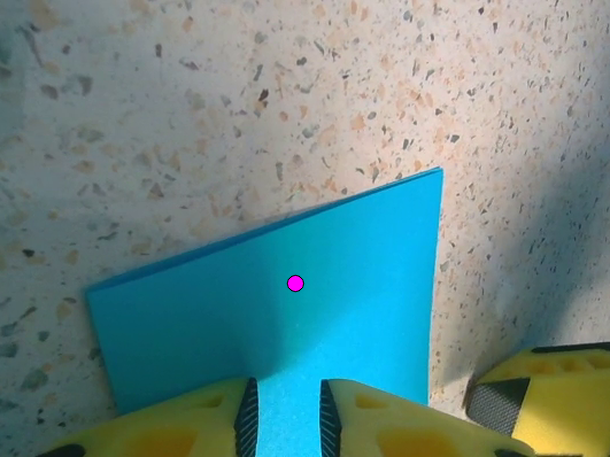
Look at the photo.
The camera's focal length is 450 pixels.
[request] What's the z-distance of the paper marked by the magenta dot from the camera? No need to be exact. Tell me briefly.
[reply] Around 10 centimeters.
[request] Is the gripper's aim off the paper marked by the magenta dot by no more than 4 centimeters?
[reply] Yes
